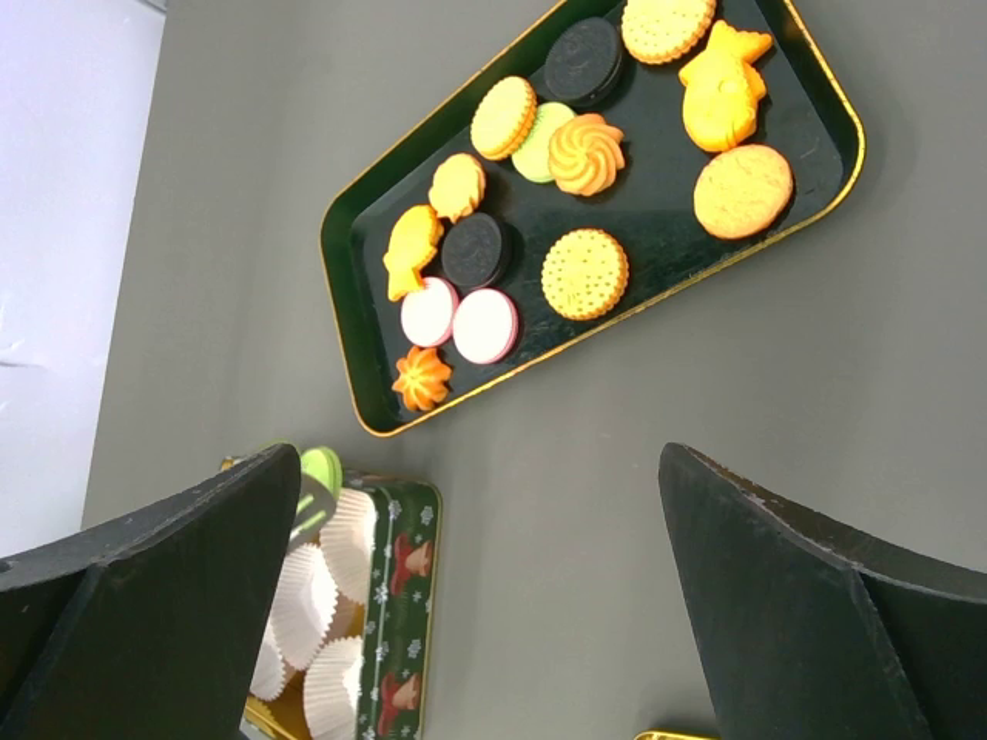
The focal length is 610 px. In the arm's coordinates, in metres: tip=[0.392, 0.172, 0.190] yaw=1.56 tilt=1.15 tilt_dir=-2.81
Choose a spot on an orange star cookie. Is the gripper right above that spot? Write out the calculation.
Orange star cookie: pixel (420, 384)
Where the gripper would land: (695, 467)
Error right in the picture ≈ -0.164 m
Error up in the picture ≈ 0.051 m
Picture right, in the arm's axes = (cos(yaw), sin(yaw)) = (cos(1.56), sin(1.56)) = (0.011, 1.000)
Picture up, in the arm's axes = (-sin(yaw), cos(yaw)) = (-1.000, 0.011)
Move = error right * picture right + error up * picture up = -0.164 * (0.011, 1.000) + 0.051 * (-1.000, 0.011) = (-0.053, -0.163) m
New position = tip + move = (0.392, 0.172) + (-0.053, -0.163) = (0.339, 0.009) m
Distance to move = sqrt((-0.053)^2 + (-0.163)^2) = 0.171 m
Lined up (within 0.02 m)? 0.171 >= 0.02, so no
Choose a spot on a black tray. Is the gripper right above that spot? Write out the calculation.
Black tray: pixel (810, 122)
Where the gripper would land: (695, 467)
Error right in the picture ≈ 0.061 m
Error up in the picture ≈ 0.151 m
Picture right, in the arm's axes = (cos(yaw), sin(yaw)) = (cos(1.56), sin(1.56)) = (0.011, 1.000)
Picture up, in the arm's axes = (-sin(yaw), cos(yaw)) = (-1.000, 0.011)
Move = error right * picture right + error up * picture up = 0.061 * (0.011, 1.000) + 0.151 * (-1.000, 0.011) = (-0.150, 0.063) m
New position = tip + move = (0.392, 0.172) + (-0.150, 0.063) = (0.242, 0.235) m
Distance to move = sqrt((-0.150)^2 + 0.063^2) = 0.163 m
Lined up (within 0.02 m)? 0.163 >= 0.02, so no
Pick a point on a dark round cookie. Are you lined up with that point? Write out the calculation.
Dark round cookie: pixel (583, 62)
Where the gripper would land: (695, 467)
Error right in the picture ≈ -0.041 m
Error up in the picture ≈ 0.216 m
Picture right, in the arm's axes = (cos(yaw), sin(yaw)) = (cos(1.56), sin(1.56)) = (0.011, 1.000)
Picture up, in the arm's axes = (-sin(yaw), cos(yaw)) = (-1.000, 0.011)
Move = error right * picture right + error up * picture up = -0.041 * (0.011, 1.000) + 0.216 * (-1.000, 0.011) = (-0.216, -0.039) m
New position = tip + move = (0.392, 0.172) + (-0.216, -0.039) = (0.176, 0.133) m
Distance to move = sqrt((-0.216)^2 + (-0.039)^2) = 0.219 m
Lined up (within 0.02 m)? 0.219 >= 0.02, so no
